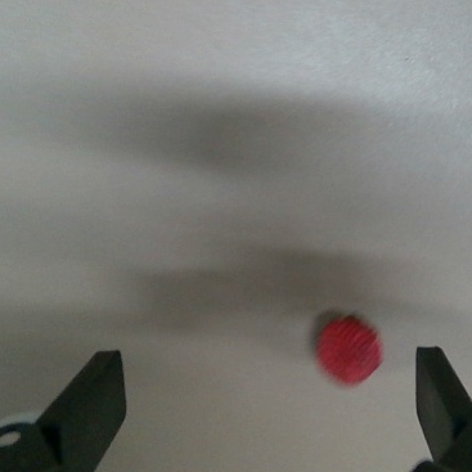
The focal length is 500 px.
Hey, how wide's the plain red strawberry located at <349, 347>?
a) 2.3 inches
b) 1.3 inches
b
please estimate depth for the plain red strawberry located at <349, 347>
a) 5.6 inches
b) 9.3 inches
b
